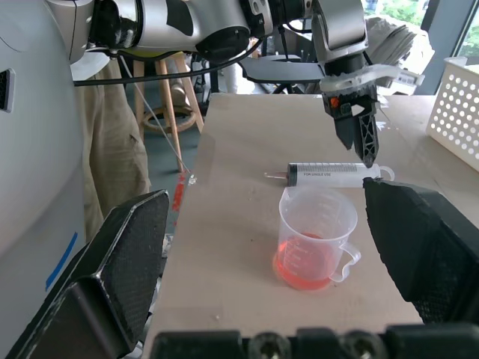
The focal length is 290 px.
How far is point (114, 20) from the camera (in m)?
0.296
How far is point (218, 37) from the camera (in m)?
0.340
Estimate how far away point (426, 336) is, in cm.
4.8
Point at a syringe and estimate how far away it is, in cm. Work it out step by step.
Location: (326, 175)
Endpoints: (265, 175), (394, 175)
Size in pixels = 394 - 265 = 129 px
Physical size ≈ 20.3 cm
Depth = focal length * physical size / size in pixels = 290 * 20.3 / 129 = 45.6 cm
